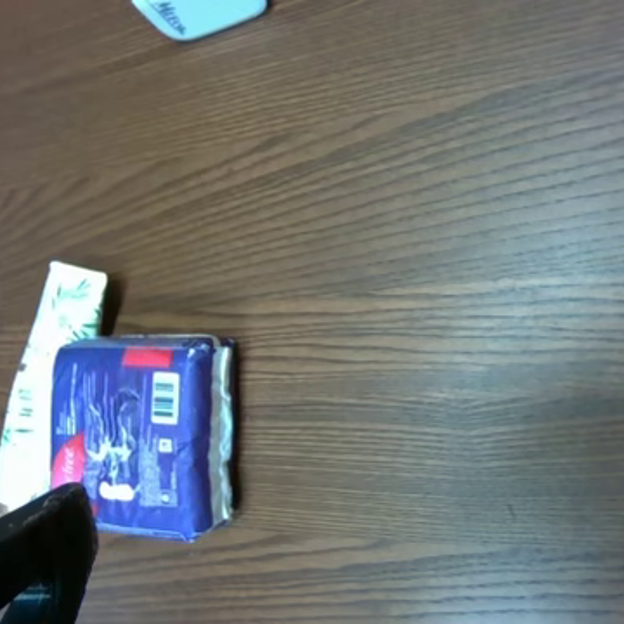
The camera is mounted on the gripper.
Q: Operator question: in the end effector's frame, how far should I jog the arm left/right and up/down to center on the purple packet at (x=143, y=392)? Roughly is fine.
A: 6 inches to the left, 5 inches down
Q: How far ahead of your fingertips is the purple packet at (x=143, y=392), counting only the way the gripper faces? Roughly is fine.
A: 10 inches
